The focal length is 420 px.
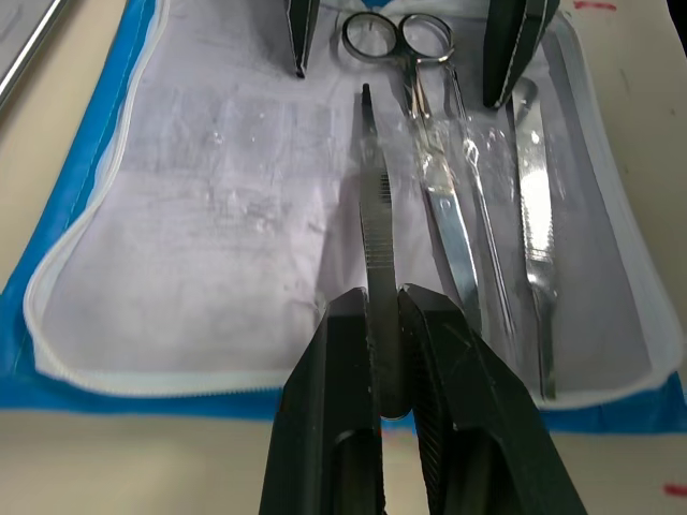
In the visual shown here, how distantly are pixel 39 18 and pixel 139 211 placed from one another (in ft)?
0.299

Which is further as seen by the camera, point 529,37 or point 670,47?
point 670,47

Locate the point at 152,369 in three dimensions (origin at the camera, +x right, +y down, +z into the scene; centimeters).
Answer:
(-5.0, 3.0, 10.9)

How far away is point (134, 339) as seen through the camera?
0.112 meters

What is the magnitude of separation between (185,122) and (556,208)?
0.413ft

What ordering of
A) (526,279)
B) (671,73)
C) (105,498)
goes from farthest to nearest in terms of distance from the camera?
(671,73), (526,279), (105,498)

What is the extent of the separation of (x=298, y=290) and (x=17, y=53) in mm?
131

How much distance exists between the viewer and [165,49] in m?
0.153

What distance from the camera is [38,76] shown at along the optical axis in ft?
0.491

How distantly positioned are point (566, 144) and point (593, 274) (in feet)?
0.162

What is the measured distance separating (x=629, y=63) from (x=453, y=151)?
10.0cm

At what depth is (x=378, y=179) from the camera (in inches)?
5.25

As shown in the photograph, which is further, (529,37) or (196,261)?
(529,37)

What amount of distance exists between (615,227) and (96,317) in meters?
0.159

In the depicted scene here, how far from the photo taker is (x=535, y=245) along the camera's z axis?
132mm

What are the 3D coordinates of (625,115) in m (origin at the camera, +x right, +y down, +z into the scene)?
(0.110, -0.054, 0.164)

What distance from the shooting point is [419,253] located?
12.8 centimetres

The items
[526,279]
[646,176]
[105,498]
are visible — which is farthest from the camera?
[646,176]

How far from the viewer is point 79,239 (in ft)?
0.397

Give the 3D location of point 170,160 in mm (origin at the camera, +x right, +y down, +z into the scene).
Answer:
(-56, -30, 134)

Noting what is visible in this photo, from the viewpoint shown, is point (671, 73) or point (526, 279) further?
point (671, 73)

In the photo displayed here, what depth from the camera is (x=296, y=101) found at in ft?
0.487

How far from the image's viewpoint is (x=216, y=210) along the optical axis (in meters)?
0.129
